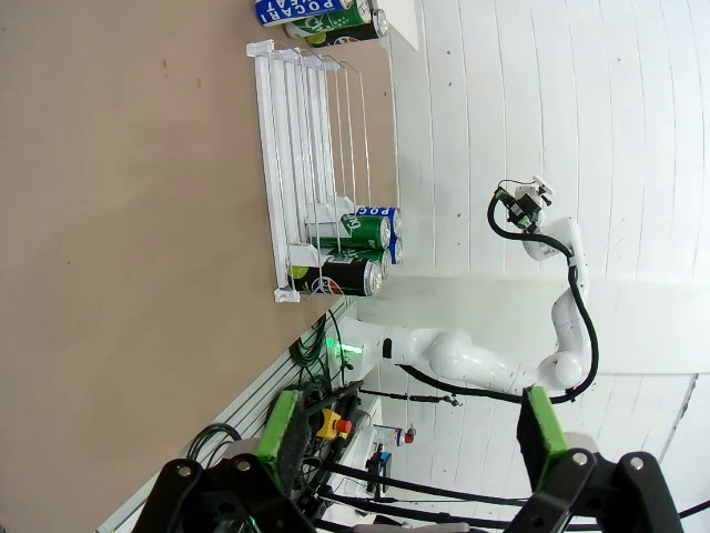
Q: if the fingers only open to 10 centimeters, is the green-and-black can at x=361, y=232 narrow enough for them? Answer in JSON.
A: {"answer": true}
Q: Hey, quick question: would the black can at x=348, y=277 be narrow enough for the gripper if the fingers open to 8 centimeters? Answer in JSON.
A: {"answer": true}
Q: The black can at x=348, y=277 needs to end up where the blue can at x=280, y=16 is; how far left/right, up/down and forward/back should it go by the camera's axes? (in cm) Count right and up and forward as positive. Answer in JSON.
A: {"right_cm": -9.8, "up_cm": 37.1, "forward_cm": -7.7}
